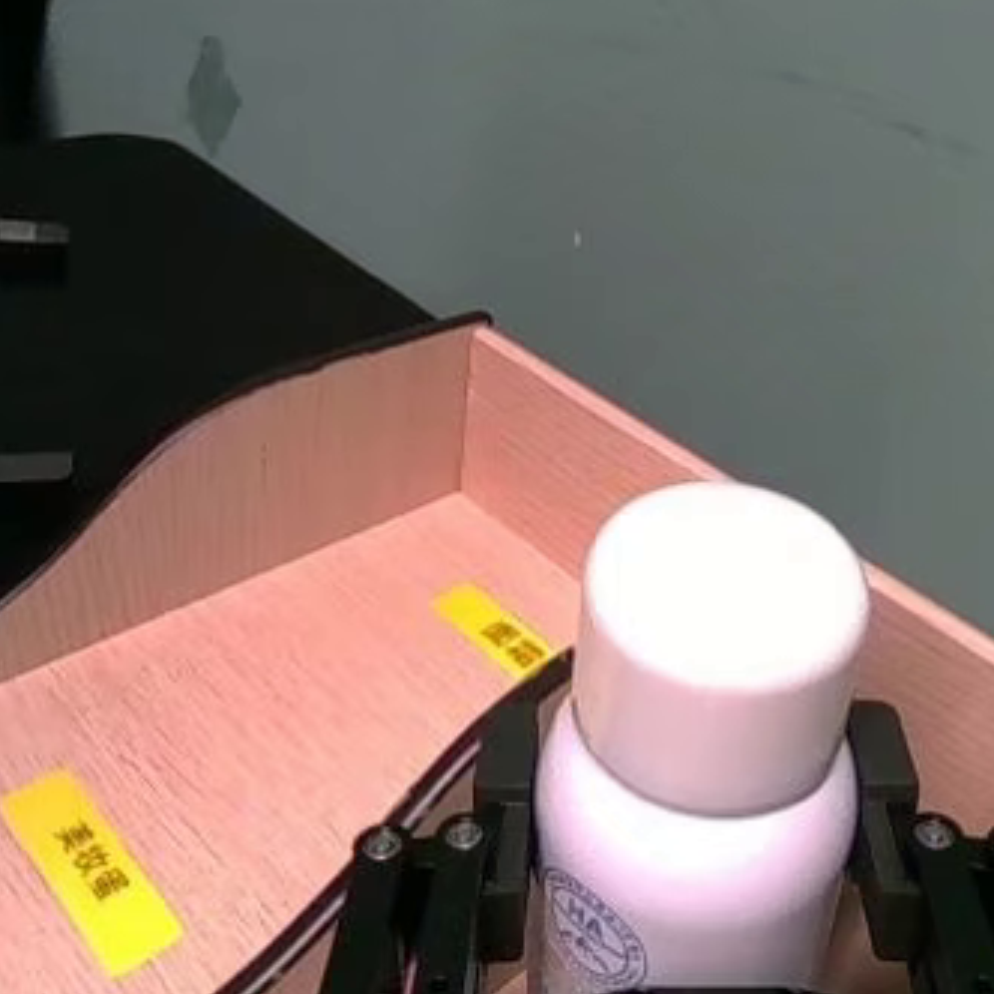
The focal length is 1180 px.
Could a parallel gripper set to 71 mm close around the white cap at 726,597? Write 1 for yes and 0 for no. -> 1
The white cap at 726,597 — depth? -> 133 mm.
